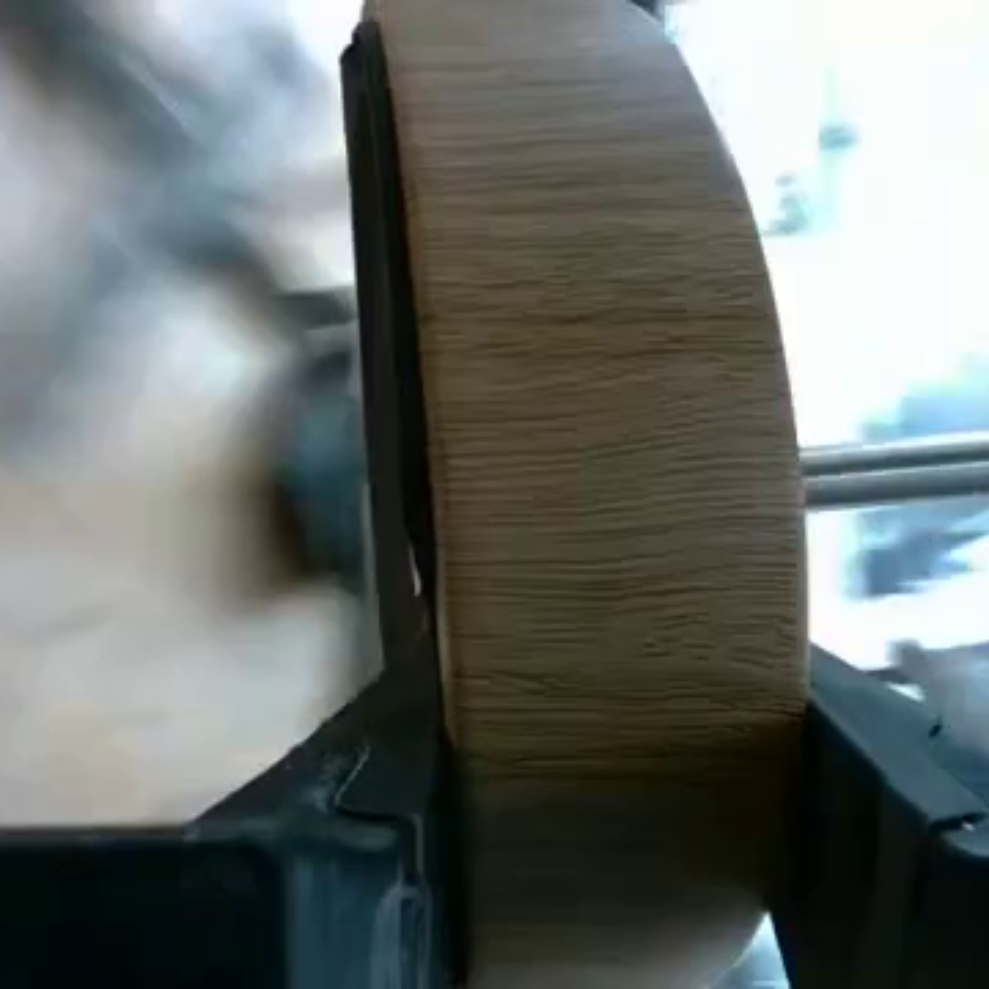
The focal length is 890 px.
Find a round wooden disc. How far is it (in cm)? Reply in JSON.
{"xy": [616, 482], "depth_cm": 8.1}
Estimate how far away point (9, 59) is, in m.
0.30
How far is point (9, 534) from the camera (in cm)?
28.4
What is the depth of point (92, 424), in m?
0.33
